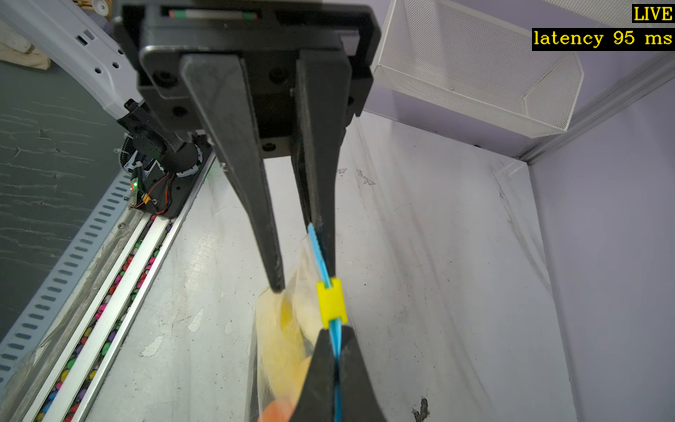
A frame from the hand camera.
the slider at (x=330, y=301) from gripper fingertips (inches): 0.7
